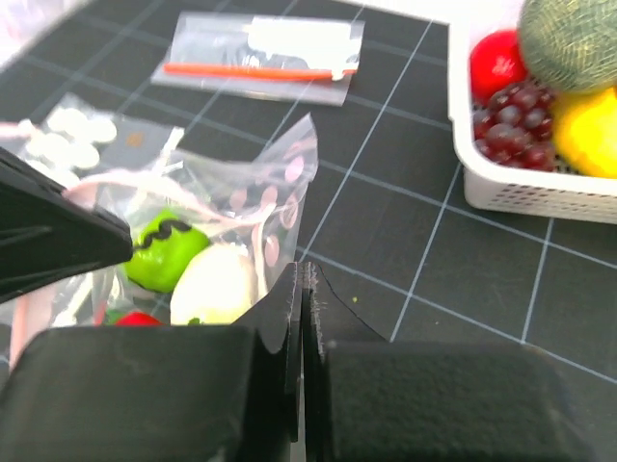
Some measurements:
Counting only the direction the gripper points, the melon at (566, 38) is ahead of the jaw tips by 0.228 m.
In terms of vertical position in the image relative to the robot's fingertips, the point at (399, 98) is further up.
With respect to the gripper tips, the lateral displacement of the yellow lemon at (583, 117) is 0.263 m right.
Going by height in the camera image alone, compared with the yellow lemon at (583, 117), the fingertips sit lower.
